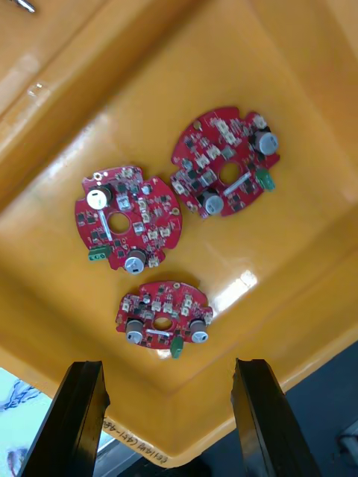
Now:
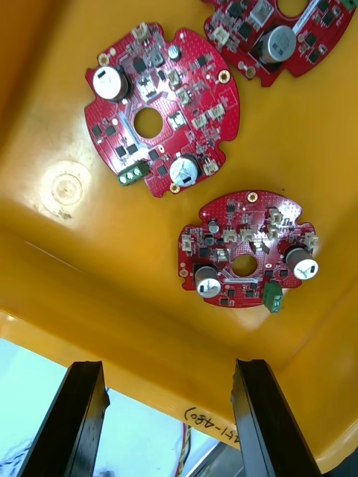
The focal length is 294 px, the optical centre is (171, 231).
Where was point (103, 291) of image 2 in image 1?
[57, 323]
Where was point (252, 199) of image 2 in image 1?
[176, 286]
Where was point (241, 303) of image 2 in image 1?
[155, 346]
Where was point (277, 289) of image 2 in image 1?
[180, 343]
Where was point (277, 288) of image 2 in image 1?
[180, 342]
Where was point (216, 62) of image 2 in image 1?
[172, 202]
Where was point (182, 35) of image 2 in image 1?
[154, 180]
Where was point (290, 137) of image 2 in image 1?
[211, 250]
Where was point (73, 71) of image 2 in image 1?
[74, 175]
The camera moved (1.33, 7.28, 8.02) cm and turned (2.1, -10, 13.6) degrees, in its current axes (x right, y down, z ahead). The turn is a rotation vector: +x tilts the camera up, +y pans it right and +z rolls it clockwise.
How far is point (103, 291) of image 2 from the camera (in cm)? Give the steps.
Match in image 1: (57, 323)
Lens distortion: small
Without the rotation = (57, 323) rotated by (-2.1, 10, -13.6) degrees = (136, 348)
Parallax in y = 348 - 291 = 57 px
Pixels from centre = 348 - 231 = 117 px
Depth = (focal length * move down - pixels from centre * move ahead) / parallax = (294 * 7.28 - 117 * 8.02) / 57 = (2140.32 - 938.34) / 57 = 1201.98 / 57 = 21.1 cm
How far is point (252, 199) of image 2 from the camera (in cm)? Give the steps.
Match in image 1: (176, 286)
Lens distortion: small
Without the rotation = (176, 286) rotated by (-2.1, 10, -13.6) degrees = (242, 290)
Parallax in y = 290 - 199 = 91 px
Pixels from centre = 290 - 231 = 59 px
Depth = (focal length * move down - pixels from centre * move ahead) / parallax = (294 * 7.28 - 59 * 8.02) / 91 = (2140.32 - 473.18) / 91 = 1667.14 / 91 = 18.3 cm
